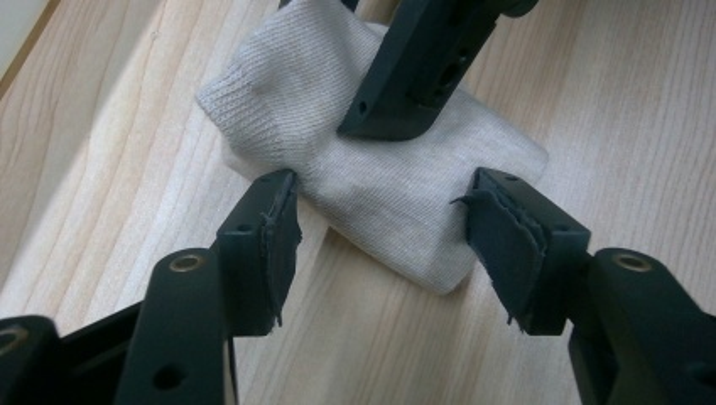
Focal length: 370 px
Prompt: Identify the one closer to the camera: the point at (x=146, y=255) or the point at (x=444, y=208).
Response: It's the point at (x=444, y=208).

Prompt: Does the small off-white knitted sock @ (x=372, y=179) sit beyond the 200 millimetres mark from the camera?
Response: No

